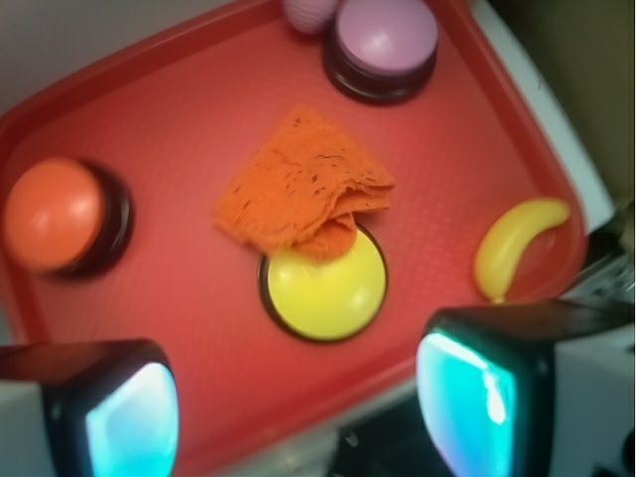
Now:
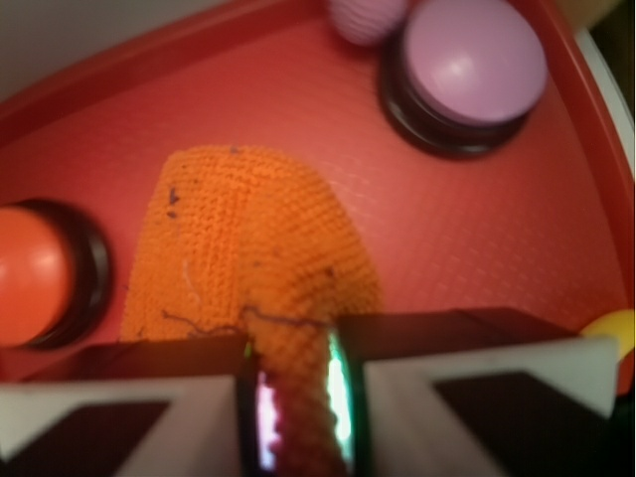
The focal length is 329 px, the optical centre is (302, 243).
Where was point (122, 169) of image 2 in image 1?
[139, 135]
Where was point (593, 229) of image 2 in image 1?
[498, 147]
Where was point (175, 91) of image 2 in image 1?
[176, 77]
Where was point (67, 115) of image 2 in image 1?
[93, 101]
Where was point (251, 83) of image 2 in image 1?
[232, 67]
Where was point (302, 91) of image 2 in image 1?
[269, 69]
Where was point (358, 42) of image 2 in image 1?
[305, 30]
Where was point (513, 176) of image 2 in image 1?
[429, 114]
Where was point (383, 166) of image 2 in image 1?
[333, 115]
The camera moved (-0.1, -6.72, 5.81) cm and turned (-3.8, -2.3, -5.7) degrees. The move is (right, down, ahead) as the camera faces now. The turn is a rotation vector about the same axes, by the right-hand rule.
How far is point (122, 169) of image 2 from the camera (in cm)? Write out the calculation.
In image 1: (139, 135)
Lens distortion: small
Without the rotation = (139, 135) rotated by (3.8, 2.3, 5.7) degrees = (164, 97)
Parallax in y = 97 - 169 = -72 px
Pixels from centre = 97 - 243 = -146 px
Depth = (focal length · move down - pixels from centre · move ahead) / parallax = (329 · (-6.72) - (-146) · 5.81) / (-72) = (-2210.88 - (-848.26)) / (-72) = -1362.62 / (-72) = 18.9 cm
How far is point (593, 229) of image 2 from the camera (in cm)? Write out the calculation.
In image 1: (498, 147)
Lens distortion: too large to triangulate
Estimated depth ≈ 18.0 cm
